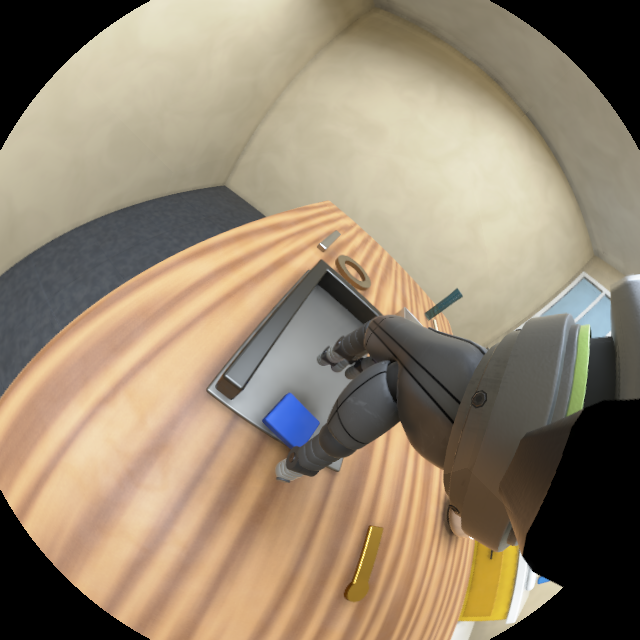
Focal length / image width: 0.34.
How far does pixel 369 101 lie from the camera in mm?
1158

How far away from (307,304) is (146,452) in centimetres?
23.6

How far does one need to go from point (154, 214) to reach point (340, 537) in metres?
1.88

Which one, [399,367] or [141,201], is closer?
[399,367]

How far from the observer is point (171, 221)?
4.040ft

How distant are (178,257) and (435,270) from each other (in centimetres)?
215.0

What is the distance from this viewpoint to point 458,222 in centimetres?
155.1

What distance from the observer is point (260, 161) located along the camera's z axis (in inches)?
68.19

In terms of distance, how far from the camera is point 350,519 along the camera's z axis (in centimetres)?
14.3

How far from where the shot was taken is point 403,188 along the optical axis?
1559 mm

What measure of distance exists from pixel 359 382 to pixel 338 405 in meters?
0.01

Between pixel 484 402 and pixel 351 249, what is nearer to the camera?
pixel 484 402

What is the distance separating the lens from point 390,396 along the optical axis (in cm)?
6.9

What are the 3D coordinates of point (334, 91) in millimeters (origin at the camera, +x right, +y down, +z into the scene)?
(128, -2018, 1161)

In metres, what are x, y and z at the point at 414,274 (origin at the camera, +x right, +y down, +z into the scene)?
(0.927, -0.446, 1.973)

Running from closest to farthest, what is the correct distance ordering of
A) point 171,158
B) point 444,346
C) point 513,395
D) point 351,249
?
point 513,395 < point 444,346 < point 351,249 < point 171,158

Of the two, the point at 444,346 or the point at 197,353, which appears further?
the point at 197,353

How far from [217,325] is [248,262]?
0.354 ft

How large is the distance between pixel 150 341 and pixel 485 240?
2.31 m

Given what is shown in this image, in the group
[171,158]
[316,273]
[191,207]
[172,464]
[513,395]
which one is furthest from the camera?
[191,207]

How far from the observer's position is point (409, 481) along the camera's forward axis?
210 millimetres

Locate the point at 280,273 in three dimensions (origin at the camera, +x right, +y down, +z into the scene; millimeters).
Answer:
(-54, -63, 288)

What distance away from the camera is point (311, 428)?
0.555 feet
